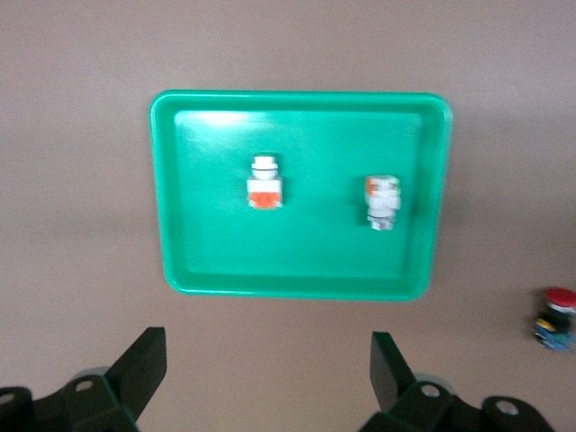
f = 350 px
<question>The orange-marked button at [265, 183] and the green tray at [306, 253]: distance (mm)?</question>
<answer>about 115 millimetres</answer>
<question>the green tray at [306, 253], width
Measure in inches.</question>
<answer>about 13.3 inches</answer>
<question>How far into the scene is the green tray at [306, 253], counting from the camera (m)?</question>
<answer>about 0.459 metres</answer>
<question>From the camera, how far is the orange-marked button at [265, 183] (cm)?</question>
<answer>about 40.0 centimetres</answer>
